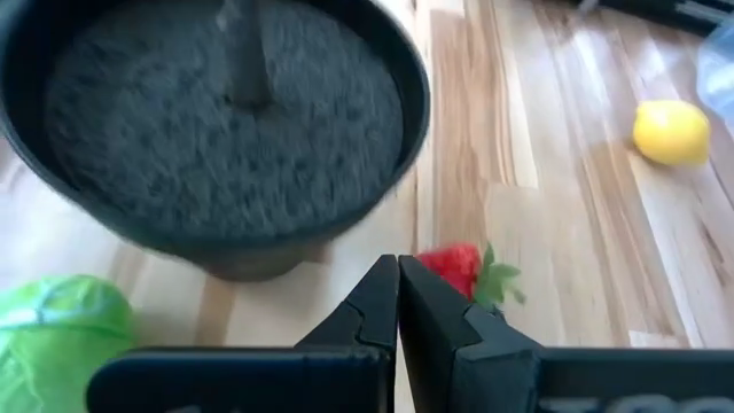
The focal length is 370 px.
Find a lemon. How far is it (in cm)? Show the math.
Position in the image: (671, 132)
Edges: (671, 100), (671, 164)
Size in the image = 164 - 100 = 64 px
Actual size ~ 4.8 cm
Distance = focal length * actual size / size in the image = 370 * 4.8 / 64 = 27.8 cm
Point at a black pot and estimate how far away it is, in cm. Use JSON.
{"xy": [41, 23], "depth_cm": 11.1}
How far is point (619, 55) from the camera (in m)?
0.35
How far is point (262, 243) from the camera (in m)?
0.10
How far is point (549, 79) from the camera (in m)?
0.31
